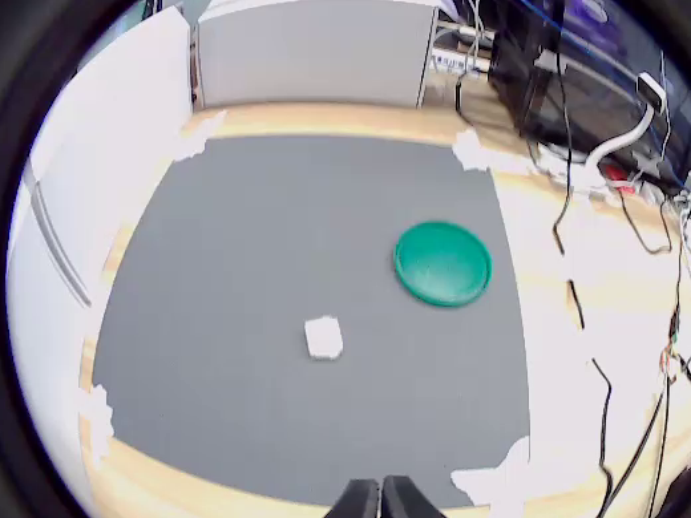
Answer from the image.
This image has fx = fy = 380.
**Camera distance of the point at (235, 379)?
Options: 25.5 cm | 43.6 cm**
25.5 cm

**what is distance of the point at (658, 245) to the camera
Options: 23.1 cm | 34.5 cm | 15.4 cm | 51.7 cm**
34.5 cm

**Estimate depth: the point at (318, 88).
Options: 25.6 cm | 46.2 cm**
46.2 cm

